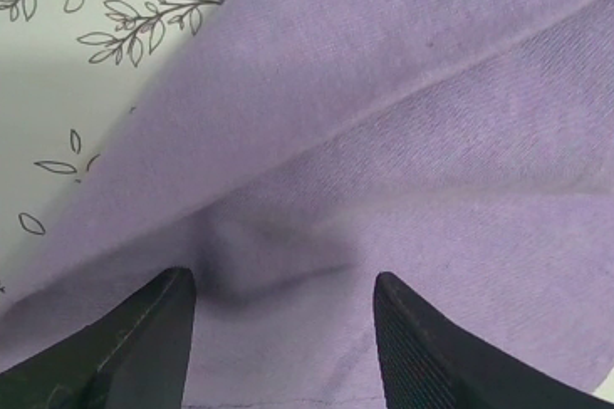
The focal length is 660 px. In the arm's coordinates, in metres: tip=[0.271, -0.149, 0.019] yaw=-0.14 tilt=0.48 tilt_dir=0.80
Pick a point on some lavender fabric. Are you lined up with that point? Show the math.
Lavender fabric: at (522, 79)
Where the gripper would land: (271, 271)
Gap right in the image ≈ 0.055 m
Gap up in the image ≈ 0.043 m
Image right, in the arm's axes = (cos(yaw), sin(yaw)) = (cos(-0.14), sin(-0.14)) = (0.990, -0.140)
Image up, in the arm's axes = (-sin(yaw), cos(yaw)) = (0.140, 0.990)
Move = gap right * image right + gap up * image up = 0.055 * (0.990, -0.140) + 0.043 * (0.140, 0.990) = (0.060, 0.035) m
New position = tip + move = (0.271, -0.149) + (0.060, 0.035) = (0.331, -0.114) m
Length of the move = sqrt(0.060^2 + 0.035^2) = 0.069 m
Lined up (within 0.02 m)? 0.069 >= 0.02, so no
